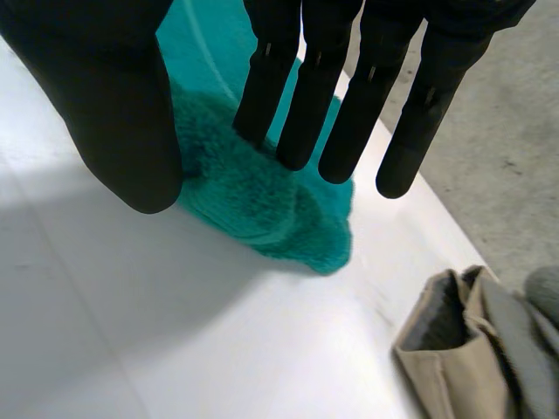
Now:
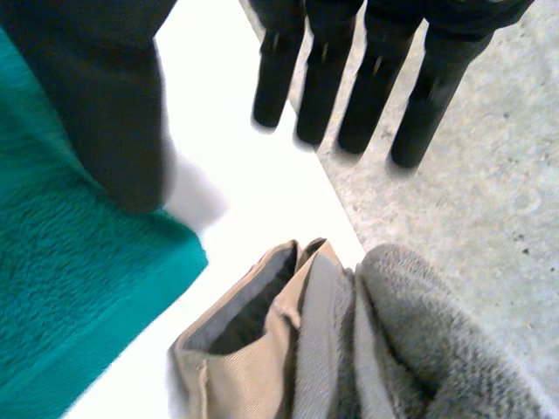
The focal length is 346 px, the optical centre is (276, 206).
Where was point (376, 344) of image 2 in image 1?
out of view
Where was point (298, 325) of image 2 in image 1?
[494, 333]
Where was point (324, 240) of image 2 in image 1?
[480, 267]
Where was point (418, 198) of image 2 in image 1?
[556, 224]
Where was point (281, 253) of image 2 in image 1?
[440, 282]
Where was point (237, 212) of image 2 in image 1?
[397, 249]
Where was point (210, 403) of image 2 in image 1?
[449, 388]
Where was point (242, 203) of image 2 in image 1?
[398, 241]
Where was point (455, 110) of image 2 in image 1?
out of view
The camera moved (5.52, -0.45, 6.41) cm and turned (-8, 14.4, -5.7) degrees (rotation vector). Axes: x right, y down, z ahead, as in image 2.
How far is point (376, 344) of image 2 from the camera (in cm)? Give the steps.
Same point in image 1: out of view, so can't triangulate
Depth ≈ 16.7 cm
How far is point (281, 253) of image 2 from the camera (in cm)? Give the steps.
Same point in image 1: (440, 282)
Lens distortion: small
Corrected for the turn = (440, 282) rotated by (8, -14.4, 5.7) degrees = (336, 239)
Shift in x = 336 − 281 = 55 px
Pixels from centre = 336 − 276 = 60 px
Depth = (focal length × move right − pixels from centre × move ahead) ÷ shift = (346 × 5.52 − 60 × 6.41) ÷ 55 = (1909.92 − 384.6) ÷ 55 = 1525.32 ÷ 55 = 27.7 cm
